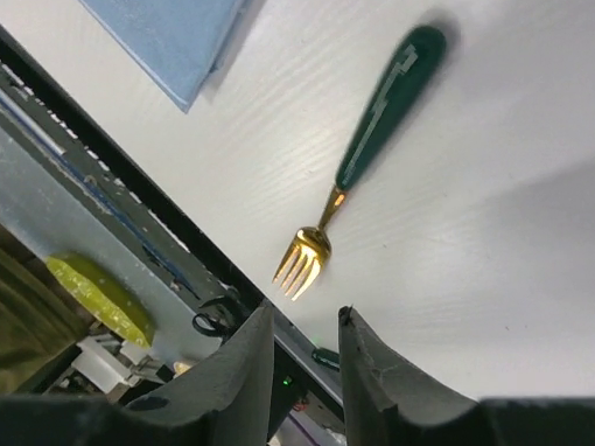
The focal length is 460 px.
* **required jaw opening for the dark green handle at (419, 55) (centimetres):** 1.3
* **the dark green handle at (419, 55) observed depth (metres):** 0.141
